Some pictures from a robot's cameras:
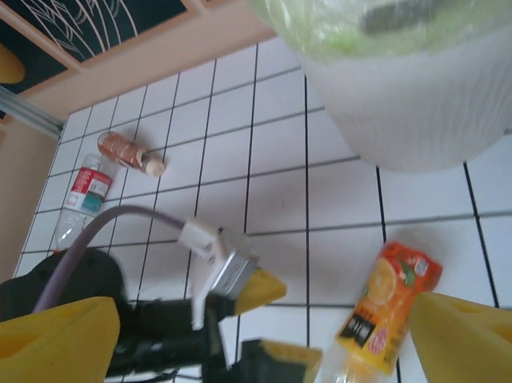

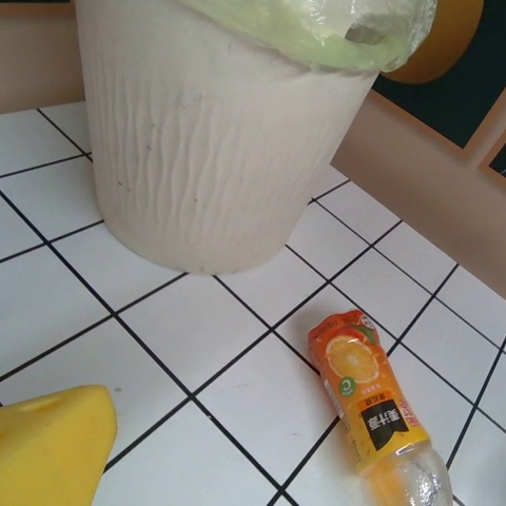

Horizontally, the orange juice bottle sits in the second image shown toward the right.
